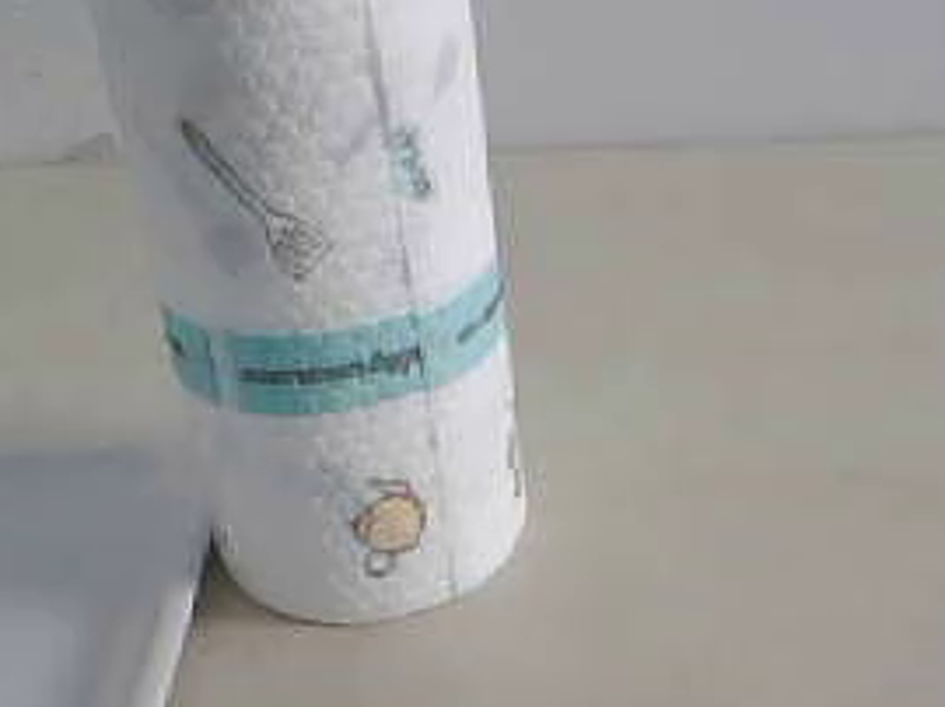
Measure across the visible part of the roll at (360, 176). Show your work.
Real size: about 7.5 cm
Edge pixels: (147, 204), (487, 160)
Size in the image = sqrt((487 - 147)^2 + (204 - 160)^2) = 343 px
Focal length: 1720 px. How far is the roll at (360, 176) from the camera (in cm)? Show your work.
Depth = focal length * real size / size in the image = 1720 * 7.5 / 343 = 37.6 cm
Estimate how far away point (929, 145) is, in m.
0.644
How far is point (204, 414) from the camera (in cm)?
40.5
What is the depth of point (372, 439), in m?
0.397
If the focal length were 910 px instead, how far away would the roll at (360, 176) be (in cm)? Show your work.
Depth = focal length * real size / size in the image = 910 * 7.5 / 343 = 19.9 cm
